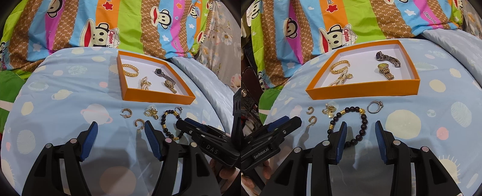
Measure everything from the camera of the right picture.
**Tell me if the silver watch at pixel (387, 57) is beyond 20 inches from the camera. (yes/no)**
no

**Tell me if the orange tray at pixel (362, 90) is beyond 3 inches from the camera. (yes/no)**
yes

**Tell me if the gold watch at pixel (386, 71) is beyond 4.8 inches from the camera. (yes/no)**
yes

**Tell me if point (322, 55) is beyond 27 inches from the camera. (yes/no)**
no

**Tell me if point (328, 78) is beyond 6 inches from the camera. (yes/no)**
yes

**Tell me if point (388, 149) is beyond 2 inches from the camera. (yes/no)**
yes

